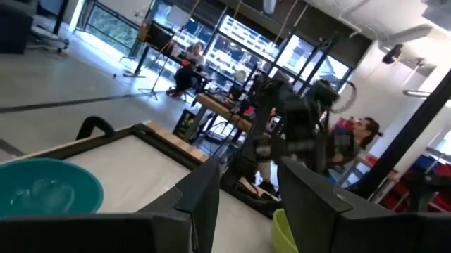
Along the gripper's own axes, the teal bowl at (42,193) is offset from the fingertips by 32.2 centimeters left, 17.7 centimeters down and 22.1 centimeters forward.
